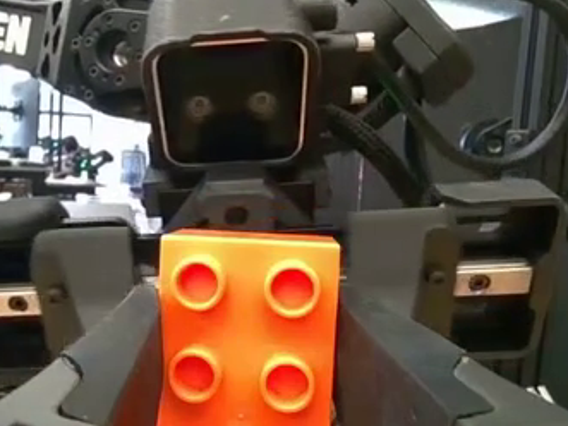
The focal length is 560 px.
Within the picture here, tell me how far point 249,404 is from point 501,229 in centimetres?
11.9

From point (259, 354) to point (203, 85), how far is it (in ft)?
0.307

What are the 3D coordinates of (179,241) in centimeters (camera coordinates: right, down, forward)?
(-1.8, 0.5, 9.5)

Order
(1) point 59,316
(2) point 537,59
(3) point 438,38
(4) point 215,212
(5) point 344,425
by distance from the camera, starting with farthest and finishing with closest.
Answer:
(2) point 537,59
(3) point 438,38
(4) point 215,212
(1) point 59,316
(5) point 344,425

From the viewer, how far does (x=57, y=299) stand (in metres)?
0.148

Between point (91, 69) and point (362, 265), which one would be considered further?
point (91, 69)

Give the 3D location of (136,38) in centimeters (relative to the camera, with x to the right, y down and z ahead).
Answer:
(-6.4, -7.6, 23.6)

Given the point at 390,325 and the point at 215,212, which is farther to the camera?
the point at 215,212

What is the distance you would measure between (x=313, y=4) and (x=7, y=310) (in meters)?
0.134

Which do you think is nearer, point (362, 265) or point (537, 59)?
point (362, 265)

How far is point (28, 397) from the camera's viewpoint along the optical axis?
61 millimetres

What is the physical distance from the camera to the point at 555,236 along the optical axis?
17.8 cm

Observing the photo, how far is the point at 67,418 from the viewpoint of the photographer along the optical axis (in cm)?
5.7

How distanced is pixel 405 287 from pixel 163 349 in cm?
8.2

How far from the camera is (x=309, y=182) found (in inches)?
7.23

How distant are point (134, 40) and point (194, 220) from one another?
10.6cm

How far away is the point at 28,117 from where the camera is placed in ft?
9.532

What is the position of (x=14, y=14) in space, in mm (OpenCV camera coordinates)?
(-138, -102, 267)

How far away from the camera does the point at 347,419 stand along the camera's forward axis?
91 millimetres

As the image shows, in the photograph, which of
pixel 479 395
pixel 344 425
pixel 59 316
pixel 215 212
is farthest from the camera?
pixel 215 212

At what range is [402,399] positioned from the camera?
7.3cm

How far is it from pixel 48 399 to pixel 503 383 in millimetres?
55

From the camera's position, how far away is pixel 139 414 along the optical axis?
7.8cm
